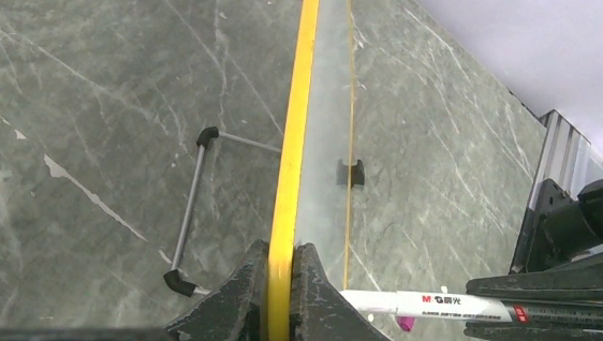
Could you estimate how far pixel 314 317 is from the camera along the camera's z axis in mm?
85

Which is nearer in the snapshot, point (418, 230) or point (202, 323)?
point (202, 323)

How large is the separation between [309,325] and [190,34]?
0.453m

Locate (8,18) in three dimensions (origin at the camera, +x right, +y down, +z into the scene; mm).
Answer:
(-247, -128, 397)

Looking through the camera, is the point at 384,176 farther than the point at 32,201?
Yes

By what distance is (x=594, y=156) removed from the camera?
803 mm

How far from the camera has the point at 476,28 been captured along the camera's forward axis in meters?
0.797

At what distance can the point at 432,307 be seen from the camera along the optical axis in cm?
17.6

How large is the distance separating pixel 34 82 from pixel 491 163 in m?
0.553

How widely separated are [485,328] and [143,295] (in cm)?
25.2

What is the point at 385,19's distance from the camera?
0.686 m

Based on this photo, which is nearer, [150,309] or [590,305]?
[590,305]

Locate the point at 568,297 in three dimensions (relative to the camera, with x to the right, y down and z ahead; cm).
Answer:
(9.6, 4.6, 16.2)

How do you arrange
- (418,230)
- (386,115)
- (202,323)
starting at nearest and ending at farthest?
(202,323) < (418,230) < (386,115)

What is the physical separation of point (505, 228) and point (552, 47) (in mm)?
353

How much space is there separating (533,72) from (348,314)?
2.717ft

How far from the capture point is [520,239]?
0.589 metres

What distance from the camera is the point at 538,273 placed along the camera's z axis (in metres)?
0.169

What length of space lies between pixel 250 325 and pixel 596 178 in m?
0.847

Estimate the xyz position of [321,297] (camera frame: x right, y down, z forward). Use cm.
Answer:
(0.4, 2.7, 9.6)

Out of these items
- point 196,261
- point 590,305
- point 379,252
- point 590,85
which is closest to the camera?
point 590,305

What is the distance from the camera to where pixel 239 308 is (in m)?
0.090

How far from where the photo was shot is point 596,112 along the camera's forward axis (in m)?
0.782
